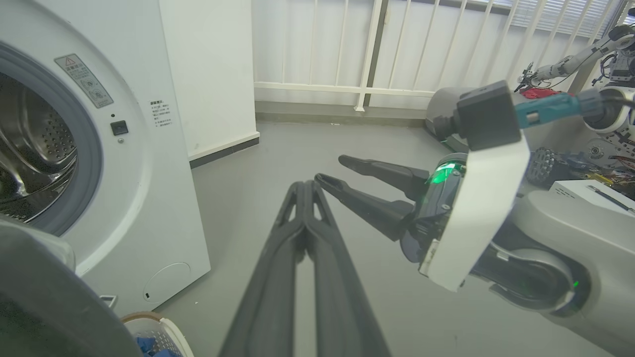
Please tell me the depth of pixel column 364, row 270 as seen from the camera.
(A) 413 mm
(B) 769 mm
B
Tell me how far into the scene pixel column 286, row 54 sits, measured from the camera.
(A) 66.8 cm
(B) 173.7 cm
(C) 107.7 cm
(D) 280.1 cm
B
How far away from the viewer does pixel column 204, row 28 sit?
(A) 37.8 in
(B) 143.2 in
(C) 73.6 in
A
